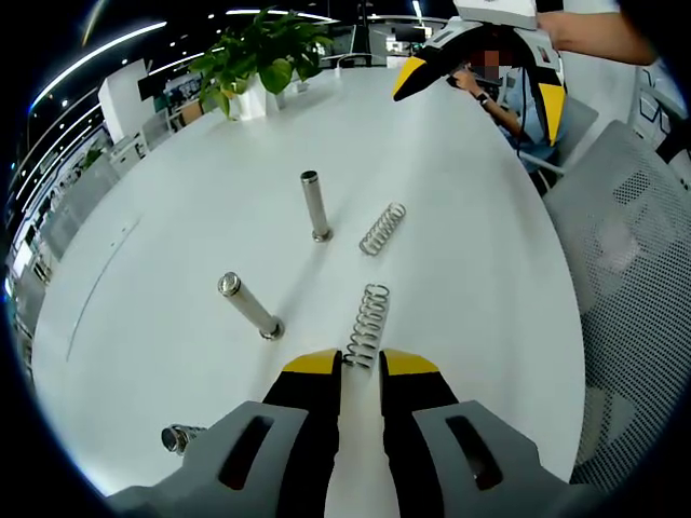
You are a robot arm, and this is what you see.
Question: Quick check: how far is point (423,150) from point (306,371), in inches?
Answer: ~11.4 in

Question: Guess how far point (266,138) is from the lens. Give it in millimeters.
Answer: ~349 mm

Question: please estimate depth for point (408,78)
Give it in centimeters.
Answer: ~14.5 cm

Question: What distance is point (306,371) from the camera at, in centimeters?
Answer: ~8.5 cm

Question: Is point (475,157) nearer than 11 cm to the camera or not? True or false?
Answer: false

